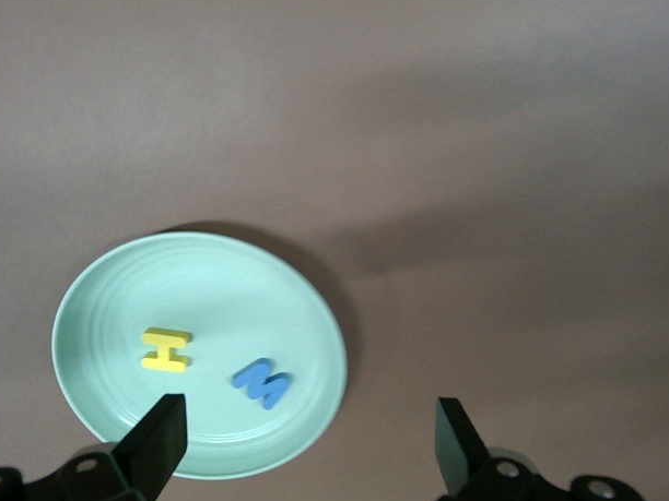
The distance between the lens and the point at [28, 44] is 250 mm.
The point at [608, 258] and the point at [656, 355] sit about 101 mm from each other.
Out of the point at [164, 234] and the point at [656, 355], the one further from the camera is the point at [656, 355].
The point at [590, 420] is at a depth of 348 mm.
